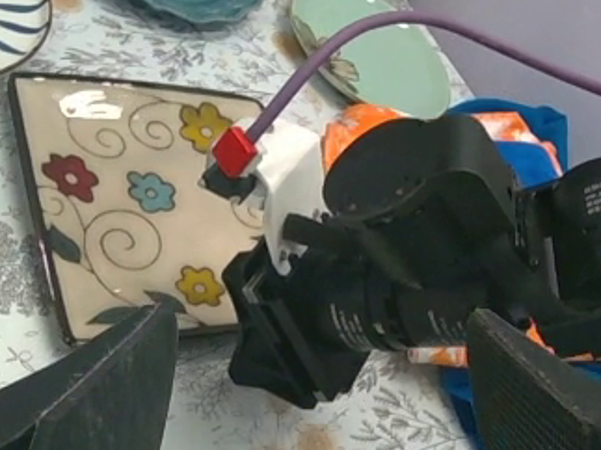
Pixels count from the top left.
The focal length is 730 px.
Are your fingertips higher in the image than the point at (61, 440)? Yes
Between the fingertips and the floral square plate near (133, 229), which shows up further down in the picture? The fingertips
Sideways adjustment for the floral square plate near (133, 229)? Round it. Left 13 centimeters
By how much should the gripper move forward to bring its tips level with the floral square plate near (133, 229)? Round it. 24 centimeters
